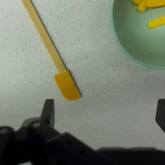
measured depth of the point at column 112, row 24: 264mm
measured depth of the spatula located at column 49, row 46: 366mm
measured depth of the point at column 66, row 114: 443mm
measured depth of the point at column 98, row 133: 464mm
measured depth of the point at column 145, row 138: 460mm
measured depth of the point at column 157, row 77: 389mm
